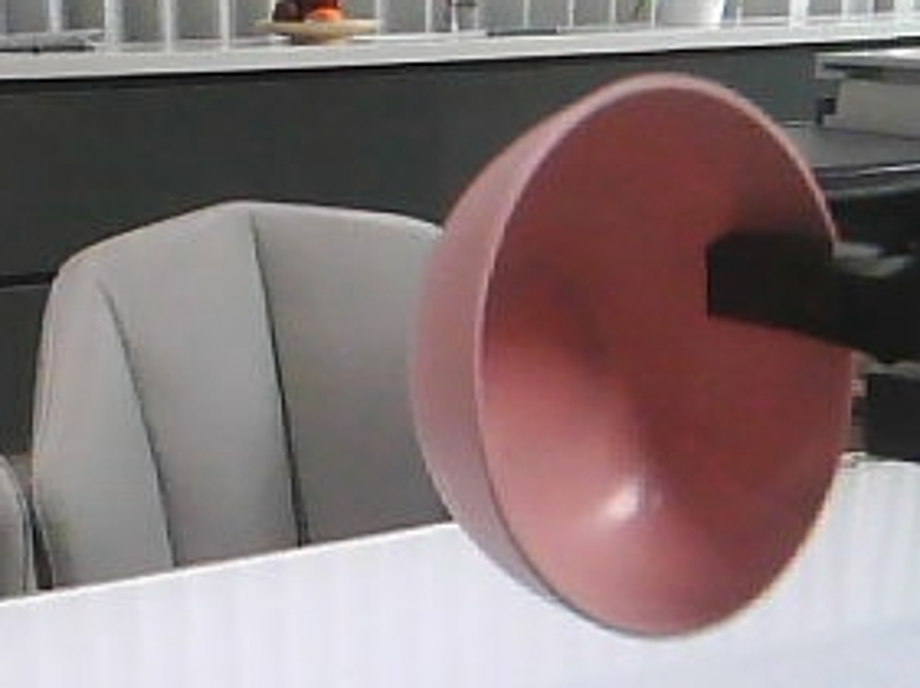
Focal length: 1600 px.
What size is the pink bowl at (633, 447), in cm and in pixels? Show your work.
Real size ≈ 13.4 cm
Edge pixels: (589, 101), (671, 629)
Size in pixels = √((671 − 589)² + (629 − 101)²) = 534 px
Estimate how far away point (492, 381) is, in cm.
43.0
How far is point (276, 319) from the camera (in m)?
1.301
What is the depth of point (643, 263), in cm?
43.8
